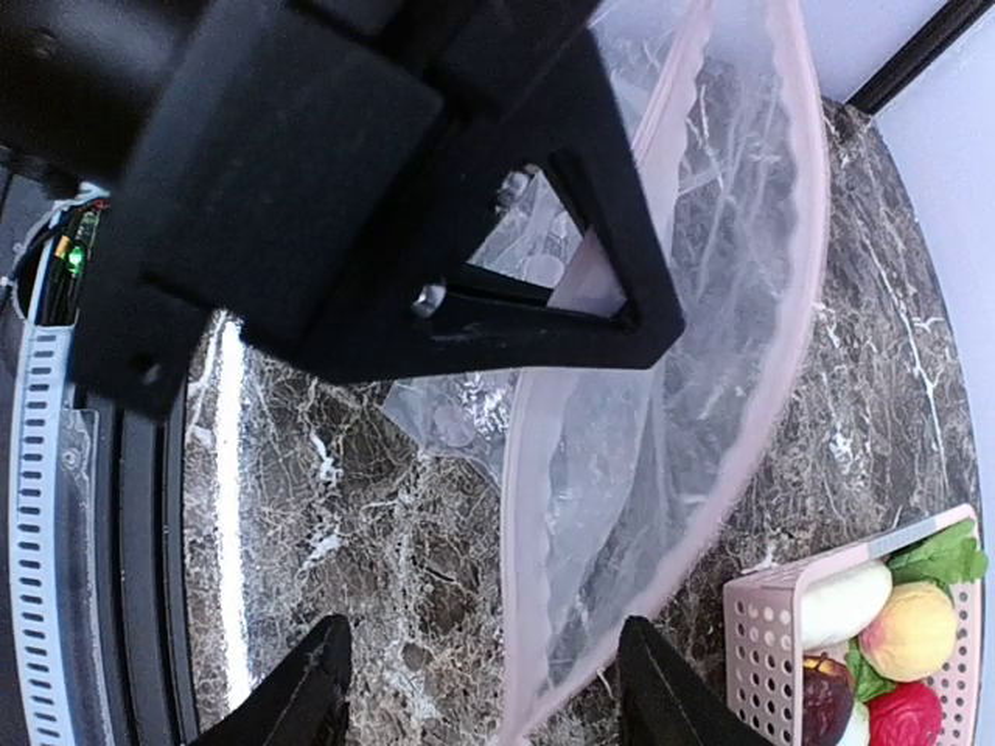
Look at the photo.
> Suppose you stand behind the camera facing the same way. Which shoulder, left or right, is the pink basket @ (x=762, y=602) farther from?
left
> For 'the gripper does not have the white radish @ (x=841, y=605) on its ___ side' to be accurate in the camera view, which word goes in the blank, left or right?
left
